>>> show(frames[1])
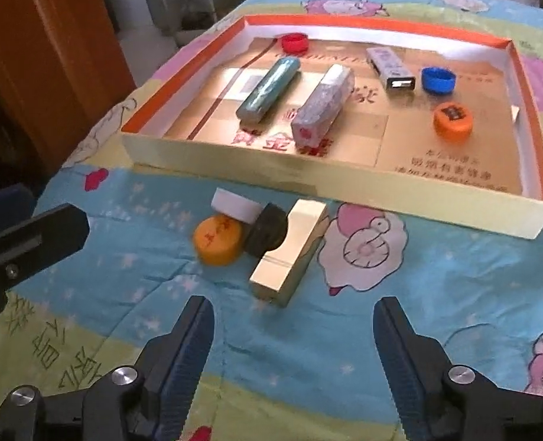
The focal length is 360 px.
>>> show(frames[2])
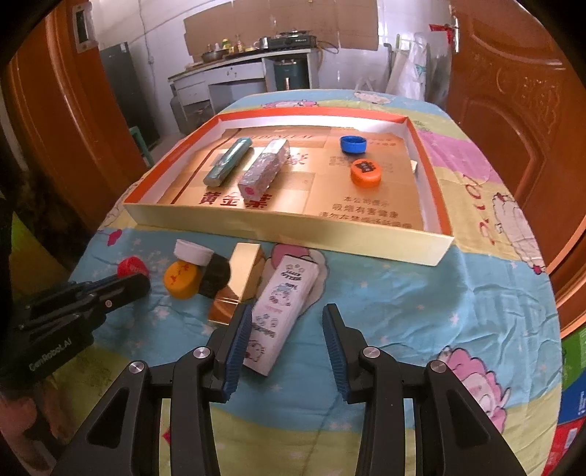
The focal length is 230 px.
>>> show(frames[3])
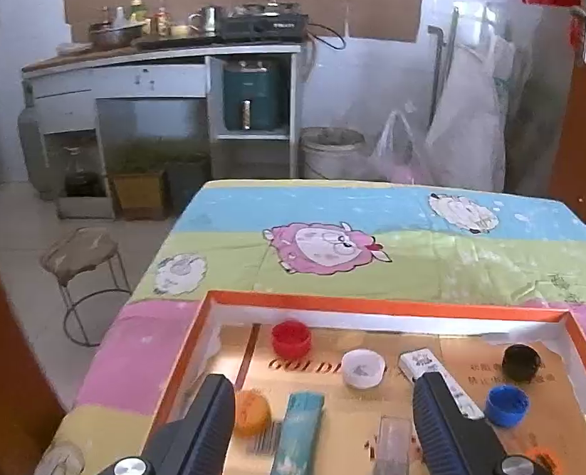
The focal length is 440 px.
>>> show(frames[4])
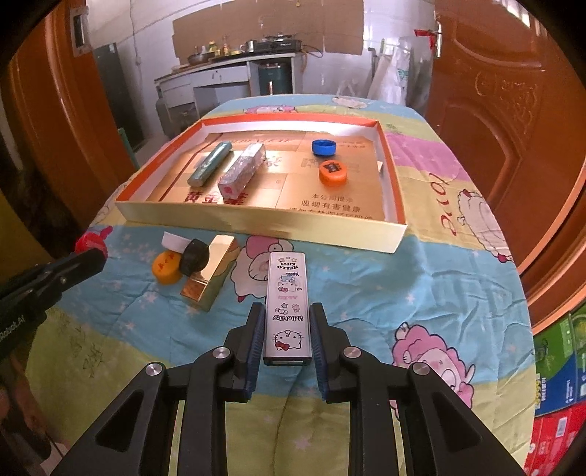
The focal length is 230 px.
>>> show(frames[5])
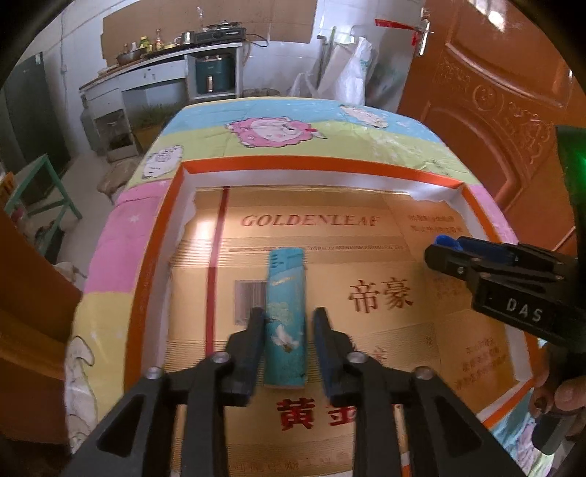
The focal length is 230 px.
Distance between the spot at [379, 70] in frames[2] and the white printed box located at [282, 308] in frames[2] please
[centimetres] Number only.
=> 211.2
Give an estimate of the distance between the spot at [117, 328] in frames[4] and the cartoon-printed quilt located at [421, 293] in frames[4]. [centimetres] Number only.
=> 24.9
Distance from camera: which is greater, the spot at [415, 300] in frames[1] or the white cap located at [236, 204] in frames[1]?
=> white cap located at [236, 204] in frames[1]
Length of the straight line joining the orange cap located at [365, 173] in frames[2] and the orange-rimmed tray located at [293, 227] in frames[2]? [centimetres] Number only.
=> 9.4
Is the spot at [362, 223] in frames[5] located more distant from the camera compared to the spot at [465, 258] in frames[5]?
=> Yes
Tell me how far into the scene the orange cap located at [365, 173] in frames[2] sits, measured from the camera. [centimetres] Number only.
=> 19.0
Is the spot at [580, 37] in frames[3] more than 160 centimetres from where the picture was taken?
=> No
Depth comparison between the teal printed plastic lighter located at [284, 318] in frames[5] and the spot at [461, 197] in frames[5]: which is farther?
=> spot at [461, 197] in frames[5]
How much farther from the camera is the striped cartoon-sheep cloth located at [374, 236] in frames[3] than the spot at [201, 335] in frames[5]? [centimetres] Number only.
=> 36.2
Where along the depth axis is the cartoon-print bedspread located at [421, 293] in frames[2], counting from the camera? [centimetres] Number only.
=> 13.1
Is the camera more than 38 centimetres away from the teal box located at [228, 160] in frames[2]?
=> No
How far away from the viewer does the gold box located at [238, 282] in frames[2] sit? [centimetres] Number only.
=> 13.9
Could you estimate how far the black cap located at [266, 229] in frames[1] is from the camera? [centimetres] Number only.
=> 19.8
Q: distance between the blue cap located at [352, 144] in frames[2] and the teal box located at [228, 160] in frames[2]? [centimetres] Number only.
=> 13.7
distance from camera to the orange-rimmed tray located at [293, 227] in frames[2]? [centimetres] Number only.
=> 15.3
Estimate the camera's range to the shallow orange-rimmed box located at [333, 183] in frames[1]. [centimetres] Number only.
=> 21.2
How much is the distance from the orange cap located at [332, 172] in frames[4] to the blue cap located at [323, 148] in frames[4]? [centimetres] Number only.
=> 4.8
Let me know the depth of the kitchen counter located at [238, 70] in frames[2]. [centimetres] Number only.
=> 123.8
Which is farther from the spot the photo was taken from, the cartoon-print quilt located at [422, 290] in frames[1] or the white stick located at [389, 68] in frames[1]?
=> white stick
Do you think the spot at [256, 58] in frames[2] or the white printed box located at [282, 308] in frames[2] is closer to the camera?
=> white printed box located at [282, 308] in frames[2]
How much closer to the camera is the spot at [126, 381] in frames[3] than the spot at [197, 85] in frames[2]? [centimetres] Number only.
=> 108.0
